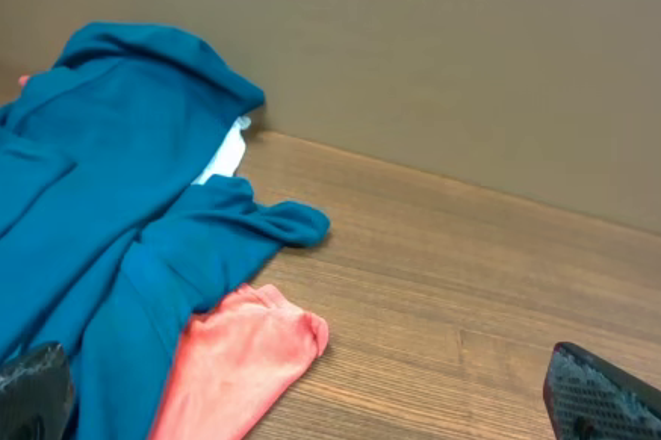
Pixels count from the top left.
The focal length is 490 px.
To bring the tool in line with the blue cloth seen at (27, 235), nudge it left.
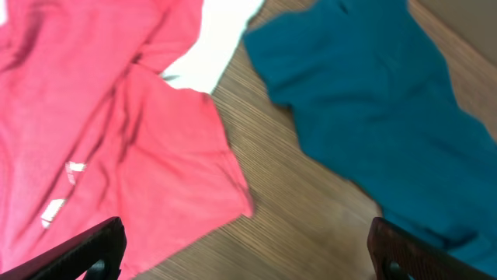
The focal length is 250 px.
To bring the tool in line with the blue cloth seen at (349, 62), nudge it right.
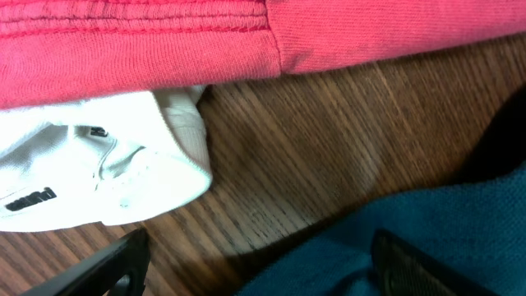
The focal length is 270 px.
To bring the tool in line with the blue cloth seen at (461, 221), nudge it right.
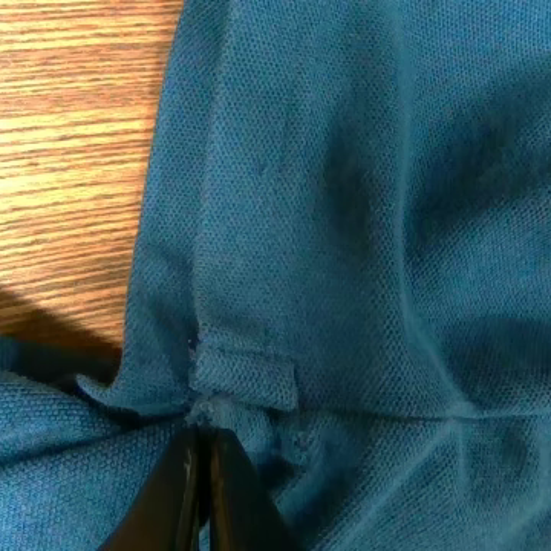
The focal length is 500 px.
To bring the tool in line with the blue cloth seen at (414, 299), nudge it right.
